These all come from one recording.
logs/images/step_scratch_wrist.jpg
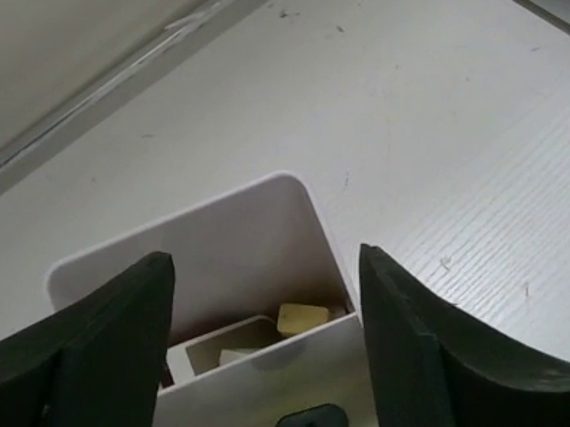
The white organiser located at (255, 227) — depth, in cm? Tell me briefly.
Close to 21cm.

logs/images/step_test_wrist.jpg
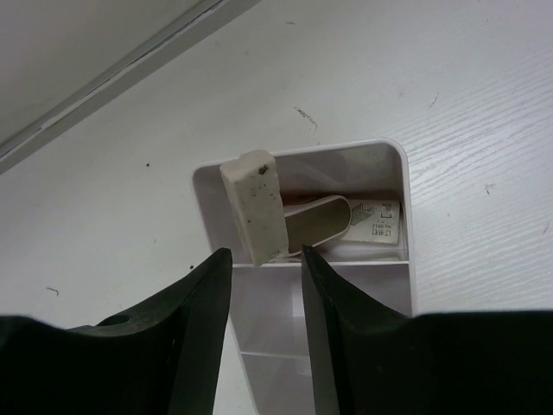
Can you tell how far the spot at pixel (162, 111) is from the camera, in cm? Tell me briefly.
34cm.

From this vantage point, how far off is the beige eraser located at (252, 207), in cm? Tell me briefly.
Depth: 13cm.

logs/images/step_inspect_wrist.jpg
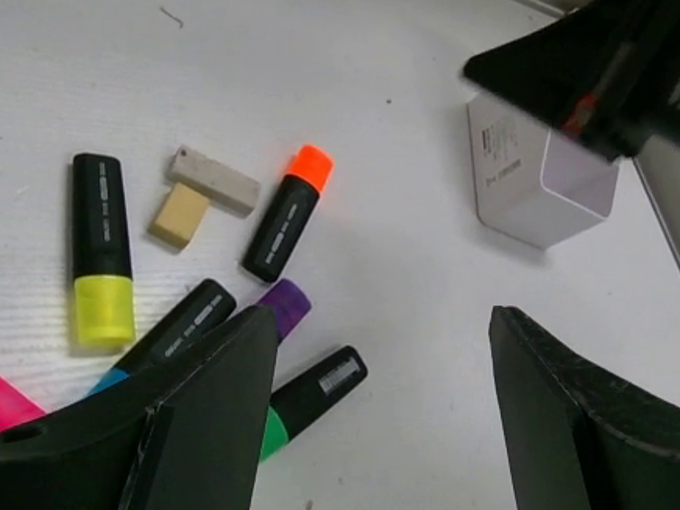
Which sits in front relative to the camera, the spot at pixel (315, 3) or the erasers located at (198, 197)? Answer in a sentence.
That would be the erasers located at (198, 197).

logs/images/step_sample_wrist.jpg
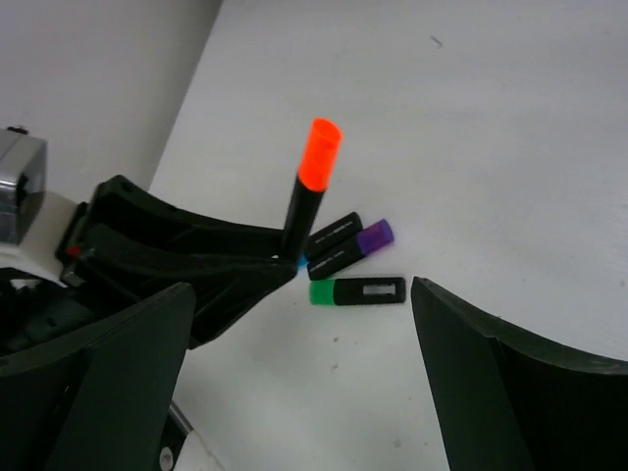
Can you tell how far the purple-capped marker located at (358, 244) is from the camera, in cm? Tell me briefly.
Roughly 38cm from the viewpoint.

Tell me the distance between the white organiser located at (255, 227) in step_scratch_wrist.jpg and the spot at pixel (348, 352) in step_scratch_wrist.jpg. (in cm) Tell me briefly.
Estimated: 6cm.

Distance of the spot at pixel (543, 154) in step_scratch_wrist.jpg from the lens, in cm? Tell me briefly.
Roughly 32cm.

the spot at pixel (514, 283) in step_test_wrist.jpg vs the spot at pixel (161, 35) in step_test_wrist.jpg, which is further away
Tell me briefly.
The spot at pixel (161, 35) in step_test_wrist.jpg, I'd say.

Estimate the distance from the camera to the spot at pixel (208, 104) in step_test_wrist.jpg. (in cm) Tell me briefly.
32cm.

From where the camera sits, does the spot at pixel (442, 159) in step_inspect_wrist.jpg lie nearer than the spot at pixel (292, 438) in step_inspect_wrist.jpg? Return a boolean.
false

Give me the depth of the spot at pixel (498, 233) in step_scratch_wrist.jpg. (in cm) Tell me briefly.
31cm.

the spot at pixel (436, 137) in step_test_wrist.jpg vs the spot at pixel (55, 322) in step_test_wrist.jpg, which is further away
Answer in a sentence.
The spot at pixel (55, 322) in step_test_wrist.jpg is farther.

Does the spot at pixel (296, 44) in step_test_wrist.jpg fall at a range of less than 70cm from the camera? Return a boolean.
true

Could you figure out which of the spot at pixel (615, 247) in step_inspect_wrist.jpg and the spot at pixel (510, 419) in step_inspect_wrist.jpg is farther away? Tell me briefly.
The spot at pixel (615, 247) in step_inspect_wrist.jpg.

